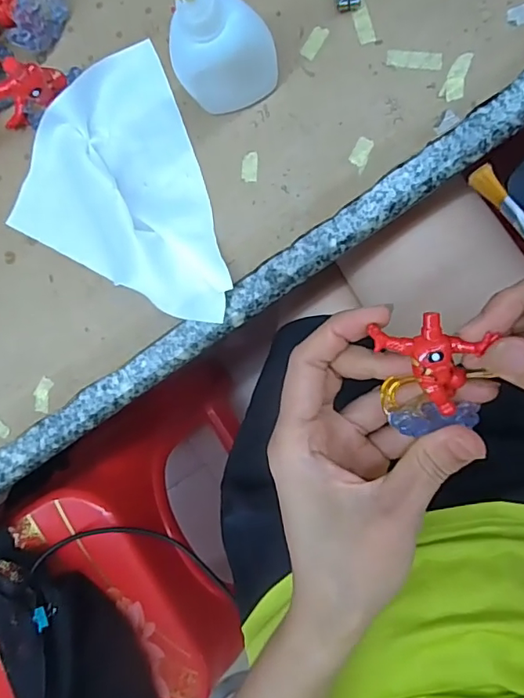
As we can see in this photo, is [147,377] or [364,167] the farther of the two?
[147,377]

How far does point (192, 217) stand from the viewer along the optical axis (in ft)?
0.85

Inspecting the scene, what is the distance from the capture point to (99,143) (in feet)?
0.86

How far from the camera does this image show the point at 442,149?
0.824ft

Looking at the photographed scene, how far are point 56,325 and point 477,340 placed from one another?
0.706ft

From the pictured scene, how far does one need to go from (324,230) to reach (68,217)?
0.453 ft

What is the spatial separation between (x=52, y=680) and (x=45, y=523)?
14.8 cm

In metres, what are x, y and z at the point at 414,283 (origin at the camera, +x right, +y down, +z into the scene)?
(0.108, -0.047, 0.362)

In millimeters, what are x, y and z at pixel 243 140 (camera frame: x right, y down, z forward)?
(-9, -107, 255)

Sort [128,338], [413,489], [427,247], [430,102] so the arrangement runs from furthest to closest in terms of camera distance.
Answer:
[427,247], [128,338], [430,102], [413,489]

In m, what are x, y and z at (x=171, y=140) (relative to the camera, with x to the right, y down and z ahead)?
(-0.047, -0.109, 0.260)

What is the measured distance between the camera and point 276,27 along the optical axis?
0.25 m

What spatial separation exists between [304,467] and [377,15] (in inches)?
8.45

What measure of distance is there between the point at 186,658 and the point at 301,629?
41.9cm

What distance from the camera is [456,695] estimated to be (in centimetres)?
29.2

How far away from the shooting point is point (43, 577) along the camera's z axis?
1.794 feet

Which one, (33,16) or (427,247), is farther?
(427,247)

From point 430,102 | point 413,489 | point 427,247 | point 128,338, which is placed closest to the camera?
point 413,489

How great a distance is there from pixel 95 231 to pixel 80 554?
17.14 inches

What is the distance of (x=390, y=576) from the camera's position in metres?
0.21

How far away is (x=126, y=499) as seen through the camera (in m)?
0.63

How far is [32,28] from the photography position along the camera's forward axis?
0.25 m

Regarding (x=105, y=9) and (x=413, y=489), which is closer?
(x=413, y=489)
